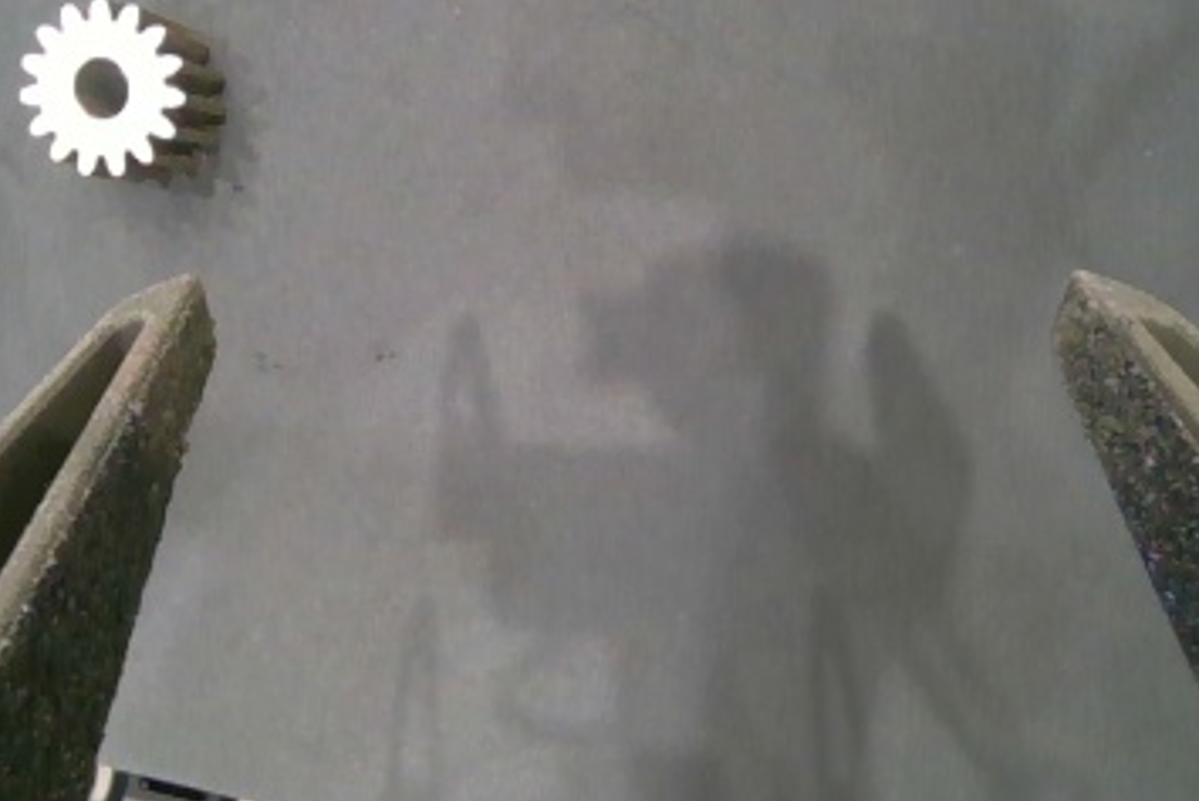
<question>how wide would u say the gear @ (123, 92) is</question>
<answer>around 4.5 cm</answer>
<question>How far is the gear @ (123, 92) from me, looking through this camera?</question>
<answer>around 27.2 cm</answer>
